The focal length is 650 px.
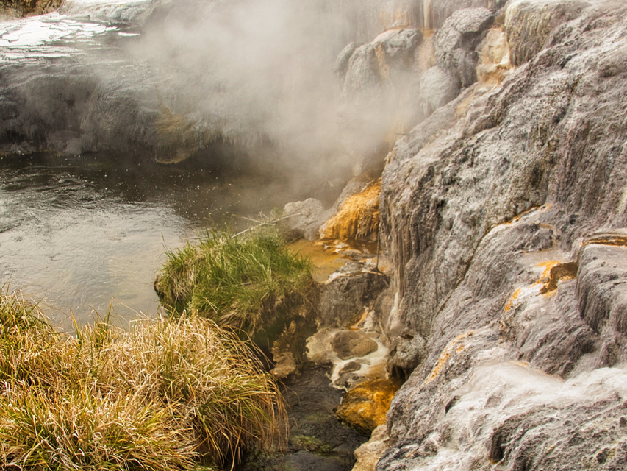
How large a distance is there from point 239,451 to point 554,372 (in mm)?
3300

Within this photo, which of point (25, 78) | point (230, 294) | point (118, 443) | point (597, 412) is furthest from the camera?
point (25, 78)

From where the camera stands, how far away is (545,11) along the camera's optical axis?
26.5 ft

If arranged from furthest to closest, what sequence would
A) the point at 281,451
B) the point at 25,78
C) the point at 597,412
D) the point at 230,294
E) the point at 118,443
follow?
the point at 25,78, the point at 230,294, the point at 281,451, the point at 118,443, the point at 597,412

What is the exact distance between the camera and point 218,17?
19723 millimetres

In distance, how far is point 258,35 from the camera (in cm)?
1840

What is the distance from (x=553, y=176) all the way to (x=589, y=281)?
2.25 m

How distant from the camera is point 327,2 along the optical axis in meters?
16.3

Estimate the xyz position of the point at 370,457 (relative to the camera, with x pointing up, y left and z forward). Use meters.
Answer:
(-2.12, -0.54, 6.14)

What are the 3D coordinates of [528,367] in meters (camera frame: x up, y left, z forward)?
(-0.91, -1.47, 4.44)

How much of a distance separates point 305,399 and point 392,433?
6.18ft

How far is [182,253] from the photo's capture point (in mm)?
9444

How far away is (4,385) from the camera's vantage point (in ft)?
20.1

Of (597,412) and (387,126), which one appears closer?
(597,412)

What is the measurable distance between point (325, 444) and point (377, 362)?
1.84 meters

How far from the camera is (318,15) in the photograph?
54.9ft

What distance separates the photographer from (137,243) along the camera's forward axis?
494 inches

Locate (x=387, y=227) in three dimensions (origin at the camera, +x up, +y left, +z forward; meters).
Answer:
(0.11, -1.05, 9.32)

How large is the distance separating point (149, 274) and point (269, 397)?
5.17 m

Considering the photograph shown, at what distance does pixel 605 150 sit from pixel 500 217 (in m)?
1.27

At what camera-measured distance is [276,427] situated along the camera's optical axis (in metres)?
6.45

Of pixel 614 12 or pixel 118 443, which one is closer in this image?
pixel 118 443

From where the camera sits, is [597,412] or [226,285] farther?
[226,285]
